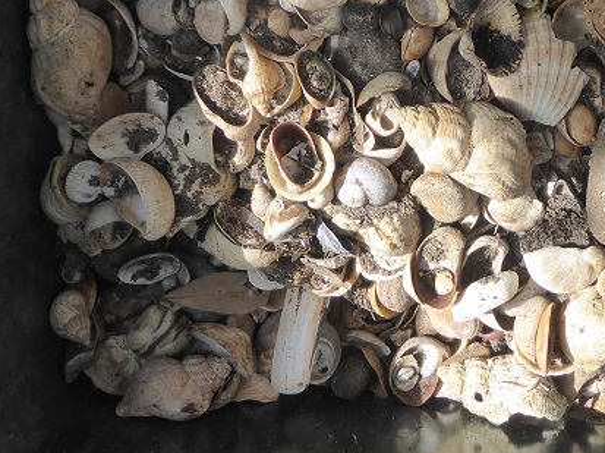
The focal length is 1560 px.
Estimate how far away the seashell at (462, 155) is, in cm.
93.0
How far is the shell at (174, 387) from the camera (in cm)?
96.0
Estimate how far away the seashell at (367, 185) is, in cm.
85.0
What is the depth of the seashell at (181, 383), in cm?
96.0
